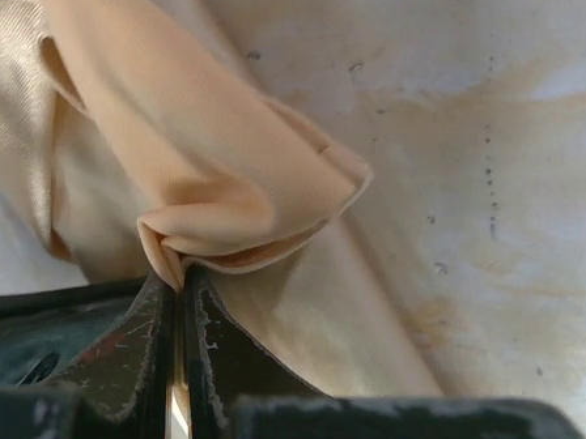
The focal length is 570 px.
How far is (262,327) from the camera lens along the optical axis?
14.4cm

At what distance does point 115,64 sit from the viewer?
10.9 centimetres

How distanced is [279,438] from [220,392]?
41 mm

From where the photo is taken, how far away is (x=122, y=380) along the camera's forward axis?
7.5 cm

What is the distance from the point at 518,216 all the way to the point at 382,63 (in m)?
0.039

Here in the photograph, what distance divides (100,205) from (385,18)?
0.291ft

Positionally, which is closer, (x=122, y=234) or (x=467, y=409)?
(x=467, y=409)

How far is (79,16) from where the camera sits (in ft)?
0.352

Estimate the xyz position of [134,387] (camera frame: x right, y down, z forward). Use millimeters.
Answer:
(-21, 22, 72)

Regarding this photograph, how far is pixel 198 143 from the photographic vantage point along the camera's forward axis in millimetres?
111

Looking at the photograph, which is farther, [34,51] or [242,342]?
[34,51]

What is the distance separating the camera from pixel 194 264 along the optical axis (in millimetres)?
131

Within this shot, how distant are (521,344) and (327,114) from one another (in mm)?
64

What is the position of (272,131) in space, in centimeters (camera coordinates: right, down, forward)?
(-0.4, -1.7, 11.1)

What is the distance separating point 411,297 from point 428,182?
3.0 centimetres

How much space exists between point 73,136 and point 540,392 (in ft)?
0.407

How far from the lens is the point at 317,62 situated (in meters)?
0.115

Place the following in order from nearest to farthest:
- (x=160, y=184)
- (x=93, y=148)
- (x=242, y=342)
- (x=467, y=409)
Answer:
(x=467, y=409)
(x=242, y=342)
(x=160, y=184)
(x=93, y=148)

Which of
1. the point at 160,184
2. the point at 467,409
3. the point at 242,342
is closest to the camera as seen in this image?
the point at 467,409

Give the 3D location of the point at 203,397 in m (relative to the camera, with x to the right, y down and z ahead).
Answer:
(-0.011, 0.022, 0.071)

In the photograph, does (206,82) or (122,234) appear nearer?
(206,82)

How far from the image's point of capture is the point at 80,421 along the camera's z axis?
0.117ft

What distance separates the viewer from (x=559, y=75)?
3.95 inches
